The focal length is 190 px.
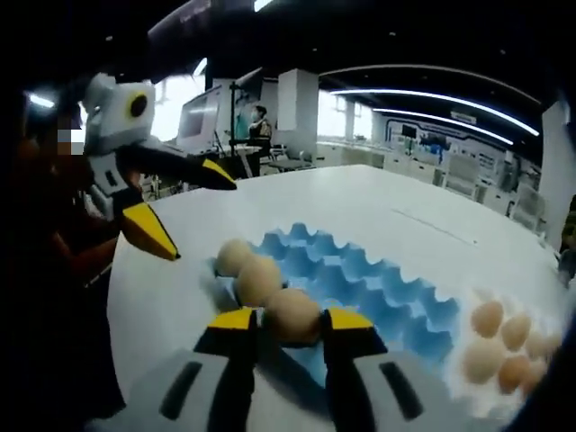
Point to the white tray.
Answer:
[467,383]

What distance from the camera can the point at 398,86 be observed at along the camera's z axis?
10.994 feet

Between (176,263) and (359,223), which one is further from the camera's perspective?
(359,223)

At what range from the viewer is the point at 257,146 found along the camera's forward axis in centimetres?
227.5

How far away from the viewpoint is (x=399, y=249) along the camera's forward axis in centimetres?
26.8

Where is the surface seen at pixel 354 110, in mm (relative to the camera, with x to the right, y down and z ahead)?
(2110, -3738, 5213)

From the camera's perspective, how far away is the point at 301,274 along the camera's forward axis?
194 mm

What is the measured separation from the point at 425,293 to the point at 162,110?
15.383 feet

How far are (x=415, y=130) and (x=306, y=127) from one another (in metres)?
3.364

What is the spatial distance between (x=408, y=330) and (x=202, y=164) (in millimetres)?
259

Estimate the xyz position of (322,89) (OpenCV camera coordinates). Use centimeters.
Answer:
(99.2, -412.3, 472.6)

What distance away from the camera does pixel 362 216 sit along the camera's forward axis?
0.382 meters

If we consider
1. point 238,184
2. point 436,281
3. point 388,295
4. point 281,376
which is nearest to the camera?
point 281,376

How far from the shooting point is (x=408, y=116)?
15.783 ft

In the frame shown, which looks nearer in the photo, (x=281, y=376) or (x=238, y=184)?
(x=281, y=376)

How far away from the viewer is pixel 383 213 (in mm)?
399

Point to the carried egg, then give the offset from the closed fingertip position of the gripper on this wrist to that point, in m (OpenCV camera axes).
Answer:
[292, 315], offset (-0.010, 0.000, -0.024)

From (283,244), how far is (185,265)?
0.139m

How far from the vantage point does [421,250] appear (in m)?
0.263
